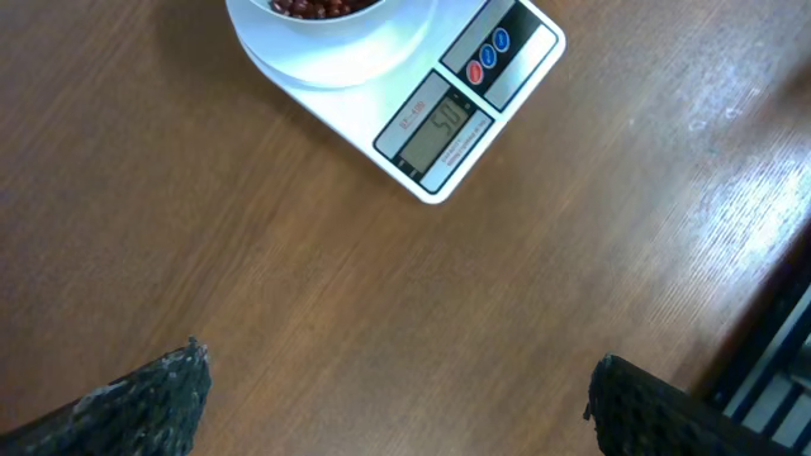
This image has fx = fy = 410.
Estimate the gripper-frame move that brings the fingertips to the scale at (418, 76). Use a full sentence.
Move the gripper 0.009 m right, 0.042 m up and 0.225 m forward.
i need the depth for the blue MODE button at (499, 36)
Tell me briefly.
The blue MODE button at (499, 36) sits about 0.281 m away.
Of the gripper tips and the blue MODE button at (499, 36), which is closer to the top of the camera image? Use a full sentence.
The blue MODE button at (499, 36) is nearer the top of the camera image than the gripper tips.
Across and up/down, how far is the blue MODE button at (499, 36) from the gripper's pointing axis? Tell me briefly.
Move the gripper 0.065 m right and 0.068 m up.
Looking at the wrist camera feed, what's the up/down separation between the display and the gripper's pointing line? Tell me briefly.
0.015 m up relative to the gripper axis.
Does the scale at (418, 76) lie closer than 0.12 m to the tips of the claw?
no
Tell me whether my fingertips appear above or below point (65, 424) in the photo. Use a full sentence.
The fingertips appear above point (65, 424) in the photo.
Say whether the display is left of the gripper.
no
